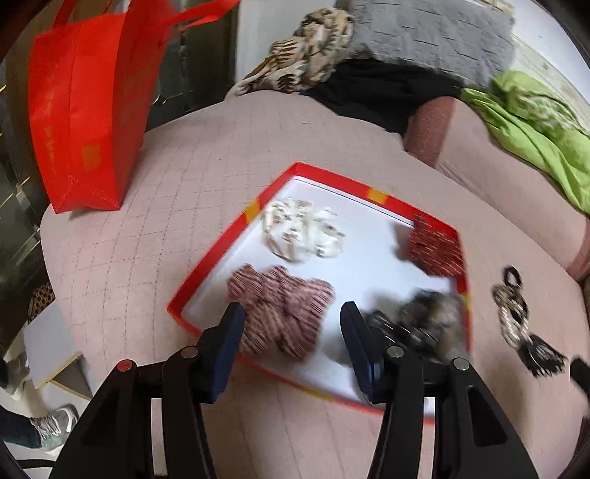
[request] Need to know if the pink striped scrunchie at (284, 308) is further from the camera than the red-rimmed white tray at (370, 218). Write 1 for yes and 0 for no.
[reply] 0
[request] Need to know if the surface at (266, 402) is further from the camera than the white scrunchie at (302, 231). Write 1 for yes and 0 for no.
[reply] 0
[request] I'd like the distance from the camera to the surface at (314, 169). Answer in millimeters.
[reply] 326 mm.
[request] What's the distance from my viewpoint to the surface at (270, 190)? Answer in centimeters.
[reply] 27.8 cm.
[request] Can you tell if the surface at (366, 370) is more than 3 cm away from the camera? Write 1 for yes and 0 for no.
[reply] 1
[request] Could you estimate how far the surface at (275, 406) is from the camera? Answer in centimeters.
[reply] 14.1 cm.
